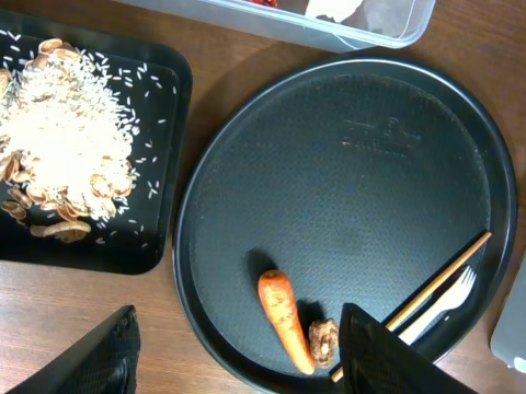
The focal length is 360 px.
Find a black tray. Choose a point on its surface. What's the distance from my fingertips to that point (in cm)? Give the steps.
Where the fingertips would meet: at (238, 323), depth ~ 9.5 cm
Black tray: at (352, 182), depth ~ 35.5 cm
Ahead = object depth - fingertip depth = 35.5 - 9.5 = 26.0 cm
Right of the fingertips ~ 11.0 cm
Down from the fingertips ~ -4.9 cm
Distance = sqrt(ahead**2 + right**2 + down**2) = sqrt(26.0**2 + 11.0**2 + (-4.9)**2) = 28.7 cm
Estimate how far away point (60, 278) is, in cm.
33.0
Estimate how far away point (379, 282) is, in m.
0.384
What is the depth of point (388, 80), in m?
0.337
